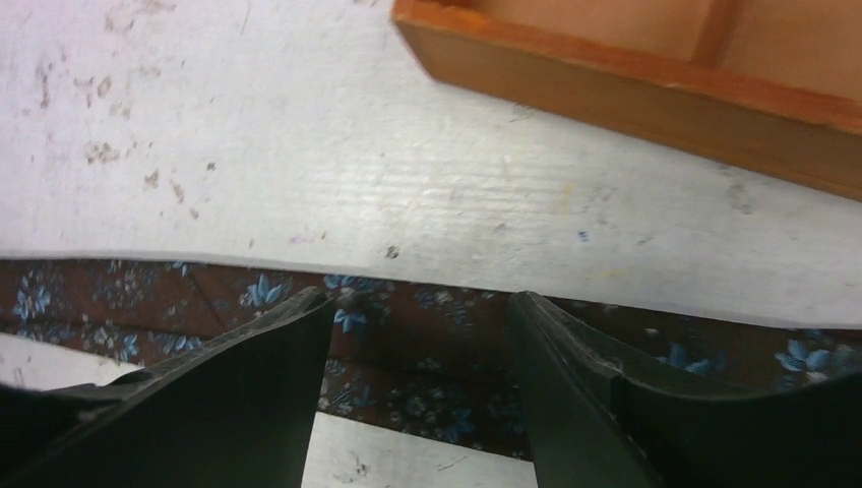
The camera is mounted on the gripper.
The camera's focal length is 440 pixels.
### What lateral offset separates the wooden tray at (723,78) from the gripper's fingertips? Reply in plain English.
Roughly 7.4 centimeters to the right.

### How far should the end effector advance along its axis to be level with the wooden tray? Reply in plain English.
About 1.5 centimeters, forward only.

